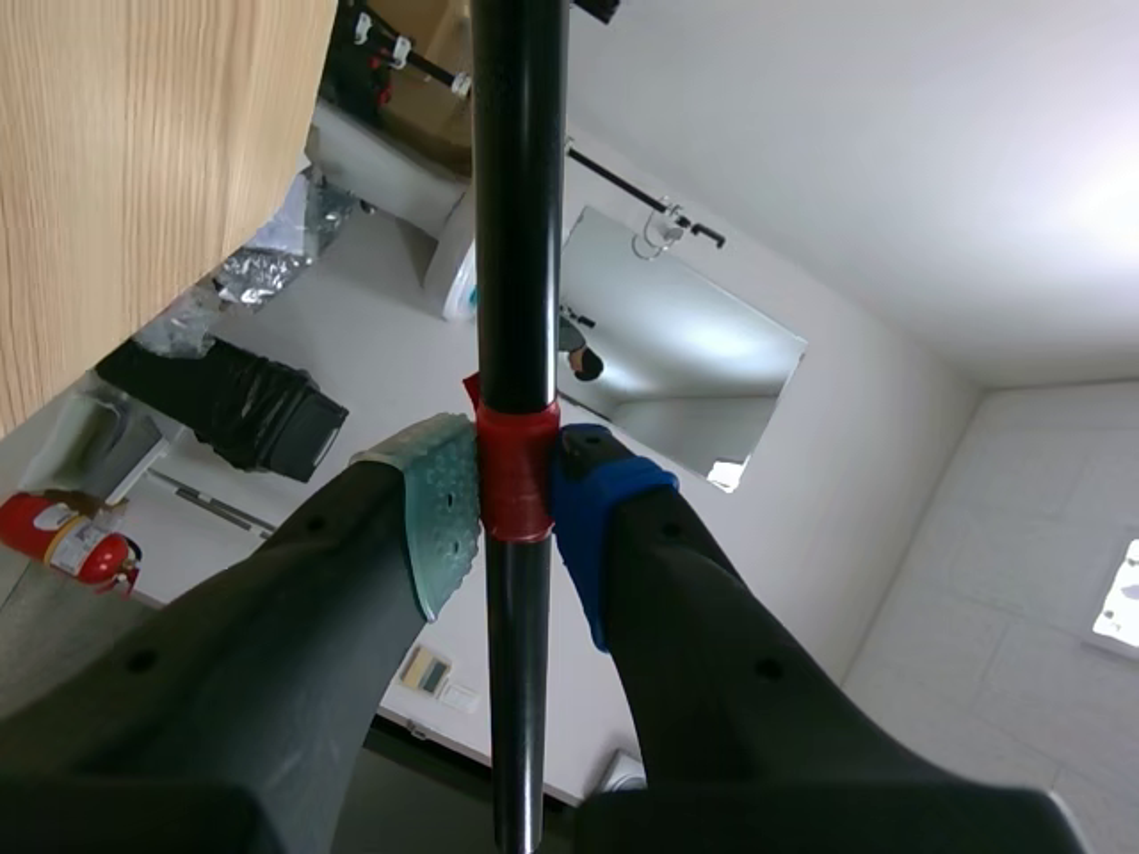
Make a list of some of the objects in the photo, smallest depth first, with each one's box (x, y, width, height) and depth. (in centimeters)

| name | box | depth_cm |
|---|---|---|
| red fire extinguisher | [0, 493, 141, 101] | 174.8 |
| clear plastic bag | [133, 167, 225, 191] | 178.9 |
| cardboard box | [368, 0, 105, 176] | 200.1 |
| rectangular mirror | [557, 208, 249, 283] | 250.0 |

